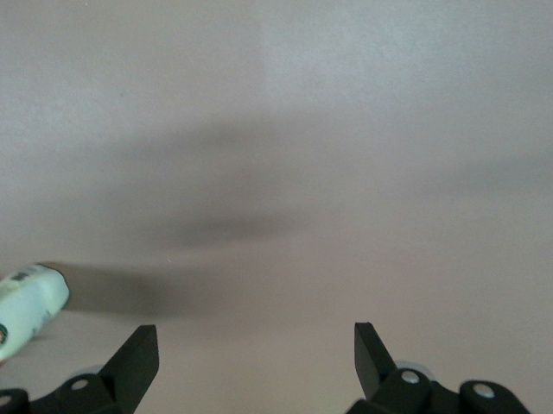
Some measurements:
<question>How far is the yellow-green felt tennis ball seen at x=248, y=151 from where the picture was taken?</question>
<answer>can't see any yellow-green felt tennis ball</answer>
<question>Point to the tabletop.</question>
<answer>x=346, y=129</answer>
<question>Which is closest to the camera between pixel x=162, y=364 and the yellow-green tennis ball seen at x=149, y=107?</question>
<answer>not found</answer>
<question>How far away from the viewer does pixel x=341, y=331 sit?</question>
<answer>45.2 centimeters</answer>
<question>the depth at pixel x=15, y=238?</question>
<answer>42.4 centimeters</answer>
